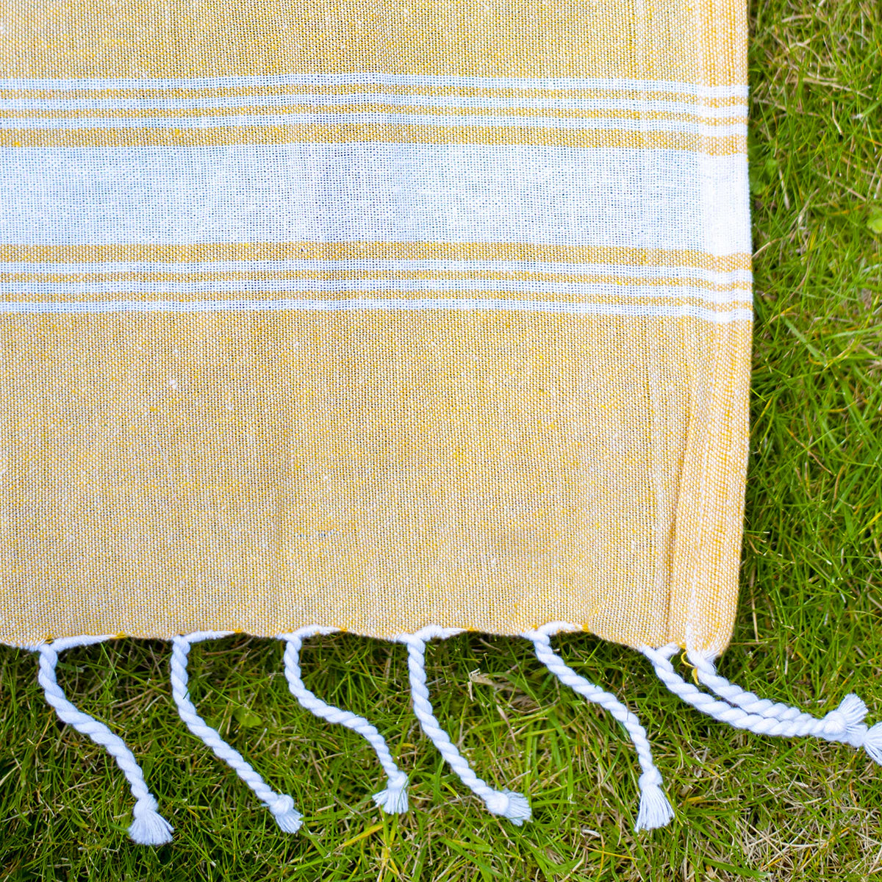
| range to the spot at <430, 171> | 34.1 centimetres |
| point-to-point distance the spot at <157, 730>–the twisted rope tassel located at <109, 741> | 2.1 centimetres |
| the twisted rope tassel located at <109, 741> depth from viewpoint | 34.7 centimetres |
